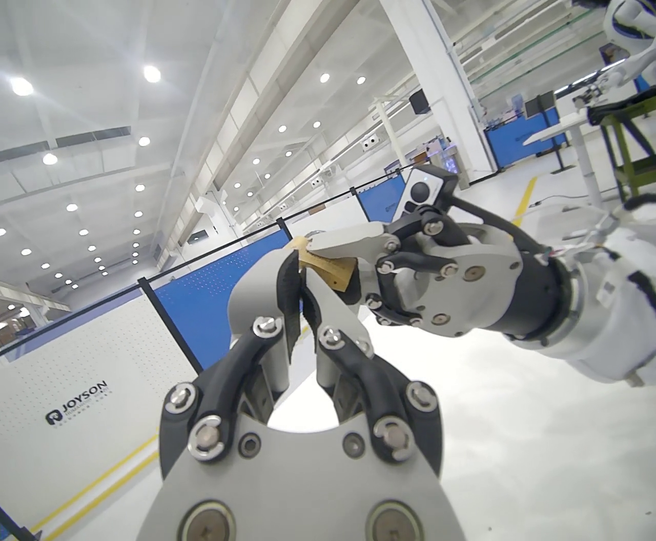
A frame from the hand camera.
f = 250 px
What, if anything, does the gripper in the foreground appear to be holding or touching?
It appears to be holding or touching a small tan or yellowish-brown object at its fingertips, where the other gripper also meets it.

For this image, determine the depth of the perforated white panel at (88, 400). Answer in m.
1.53

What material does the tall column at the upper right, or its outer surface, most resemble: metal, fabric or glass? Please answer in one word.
Metal

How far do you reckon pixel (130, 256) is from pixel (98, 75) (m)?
6.96

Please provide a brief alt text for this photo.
Robot grippers in a large industrial hall

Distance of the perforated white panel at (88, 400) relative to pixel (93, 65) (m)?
6.64

